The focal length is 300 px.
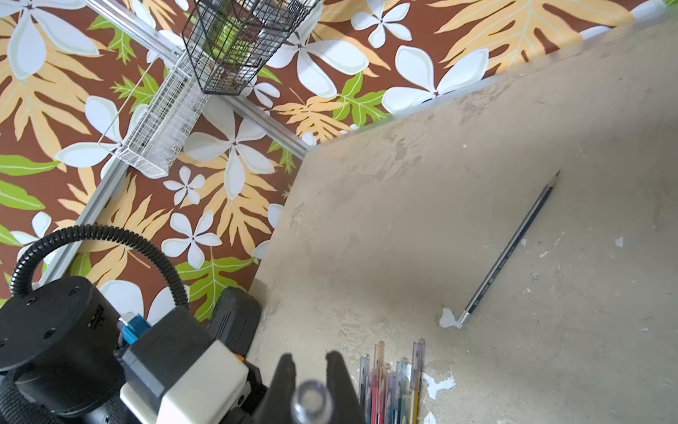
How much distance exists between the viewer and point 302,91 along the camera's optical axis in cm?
70.9

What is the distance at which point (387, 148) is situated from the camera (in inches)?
23.49

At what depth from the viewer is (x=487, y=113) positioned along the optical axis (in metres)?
0.450

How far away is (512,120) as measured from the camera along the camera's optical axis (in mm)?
416

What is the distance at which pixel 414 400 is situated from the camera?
346mm

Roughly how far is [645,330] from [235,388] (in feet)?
0.971

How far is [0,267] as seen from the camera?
0.532 metres

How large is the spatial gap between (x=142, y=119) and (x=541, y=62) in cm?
73.8

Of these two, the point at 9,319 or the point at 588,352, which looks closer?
the point at 9,319

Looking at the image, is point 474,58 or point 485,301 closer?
point 485,301

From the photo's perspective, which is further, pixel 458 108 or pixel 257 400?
pixel 458 108

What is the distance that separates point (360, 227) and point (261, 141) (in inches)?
19.23

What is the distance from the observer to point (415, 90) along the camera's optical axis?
589 mm

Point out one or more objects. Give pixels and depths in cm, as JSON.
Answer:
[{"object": "translucent cap", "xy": [311, 401], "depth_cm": 6.9}]

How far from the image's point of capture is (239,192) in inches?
33.12

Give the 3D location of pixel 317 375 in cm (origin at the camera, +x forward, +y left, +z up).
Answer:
(47.6, 3.6, -23.5)

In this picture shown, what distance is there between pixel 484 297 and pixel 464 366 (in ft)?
0.226

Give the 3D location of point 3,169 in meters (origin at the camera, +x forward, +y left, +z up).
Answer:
(0.535, 0.683, 0.079)
